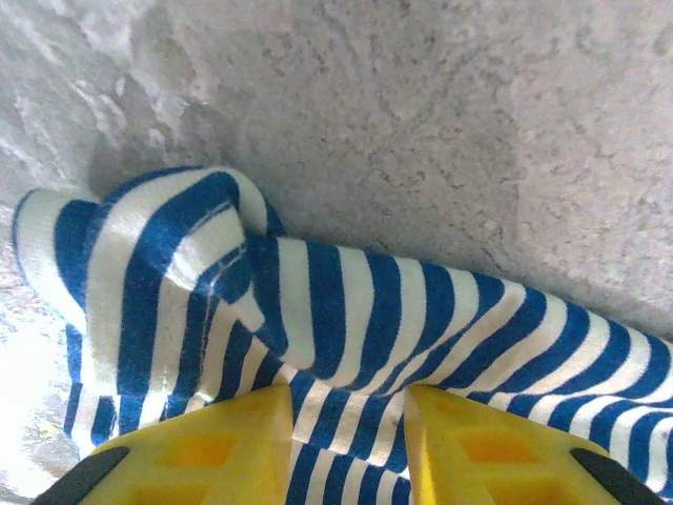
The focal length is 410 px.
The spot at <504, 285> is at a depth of 2.8 in.
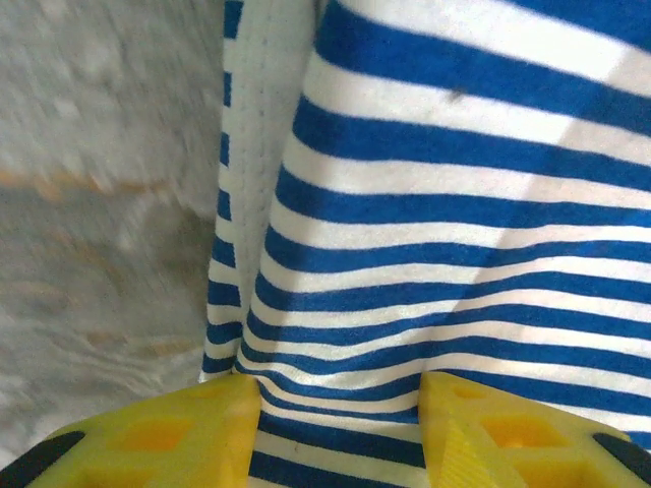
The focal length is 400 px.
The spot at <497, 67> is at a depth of 2.2 in.
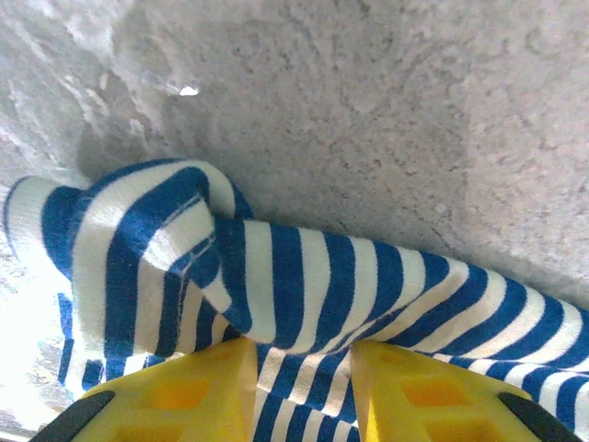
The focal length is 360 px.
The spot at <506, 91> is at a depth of 1.9 in.
